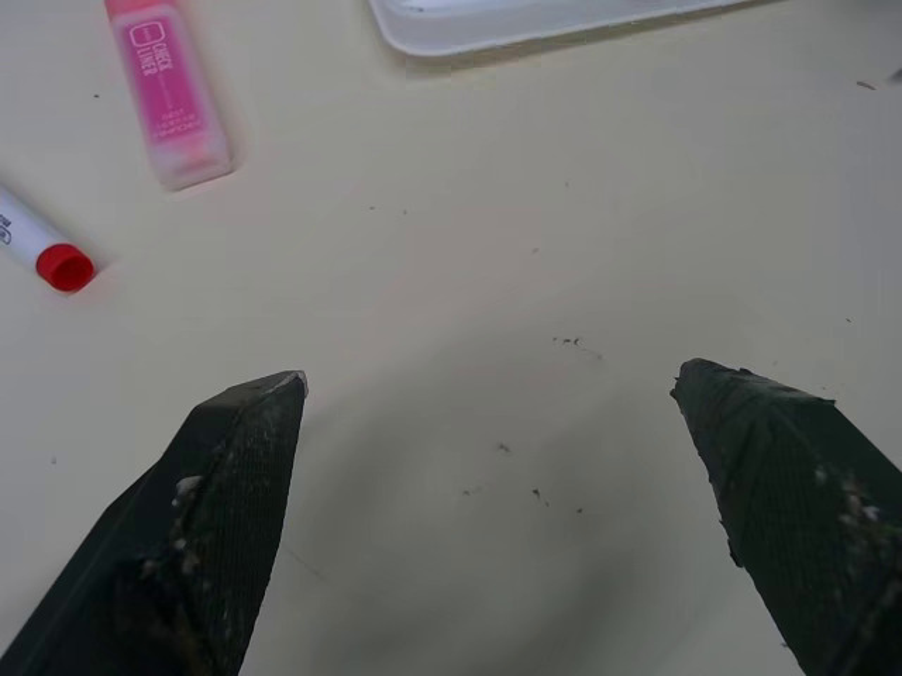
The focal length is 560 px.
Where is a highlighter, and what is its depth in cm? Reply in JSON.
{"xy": [167, 90], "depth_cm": 19.1}
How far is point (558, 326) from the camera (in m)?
0.17
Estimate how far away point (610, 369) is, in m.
0.16
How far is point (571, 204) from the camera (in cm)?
18.6
